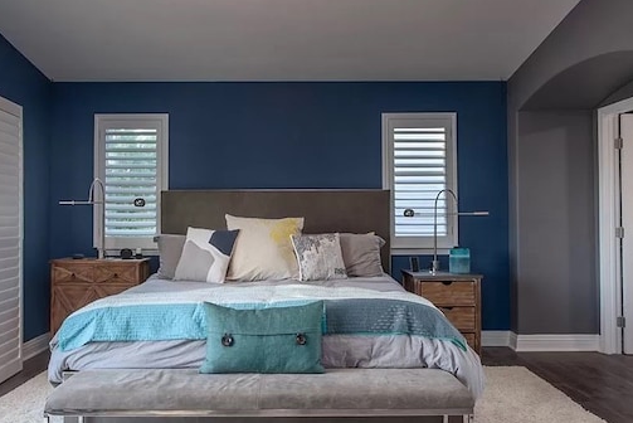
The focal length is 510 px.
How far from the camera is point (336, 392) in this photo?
7.58 ft

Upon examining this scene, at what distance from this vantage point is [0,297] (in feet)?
12.0

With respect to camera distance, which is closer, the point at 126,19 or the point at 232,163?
the point at 126,19

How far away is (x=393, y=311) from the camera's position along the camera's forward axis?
2.75m

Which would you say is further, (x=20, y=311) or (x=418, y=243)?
(x=418, y=243)

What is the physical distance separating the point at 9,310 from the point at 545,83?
4.57 meters

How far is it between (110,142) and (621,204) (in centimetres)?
472

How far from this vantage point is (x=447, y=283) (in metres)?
4.27

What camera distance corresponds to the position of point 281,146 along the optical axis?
16.2 feet

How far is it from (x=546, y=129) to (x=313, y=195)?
2204 mm

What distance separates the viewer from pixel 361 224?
15.7ft

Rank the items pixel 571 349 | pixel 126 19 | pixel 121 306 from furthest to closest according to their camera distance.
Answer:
pixel 571 349 → pixel 126 19 → pixel 121 306

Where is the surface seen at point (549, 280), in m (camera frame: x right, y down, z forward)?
(2.11, 0.62, 4.79)

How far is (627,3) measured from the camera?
3.27 metres

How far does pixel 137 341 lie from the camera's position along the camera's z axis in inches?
104

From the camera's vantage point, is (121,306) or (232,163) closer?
(121,306)

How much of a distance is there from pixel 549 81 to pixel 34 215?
4.51m

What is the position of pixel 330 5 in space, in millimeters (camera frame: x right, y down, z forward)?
(98, -1495, 3748)

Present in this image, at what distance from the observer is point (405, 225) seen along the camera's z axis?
16.3ft

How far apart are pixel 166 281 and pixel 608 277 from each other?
150 inches

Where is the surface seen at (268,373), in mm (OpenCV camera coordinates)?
(-238, 799, 2525)

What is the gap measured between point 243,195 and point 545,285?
9.42ft

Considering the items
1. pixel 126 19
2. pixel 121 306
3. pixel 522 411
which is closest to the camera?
pixel 121 306
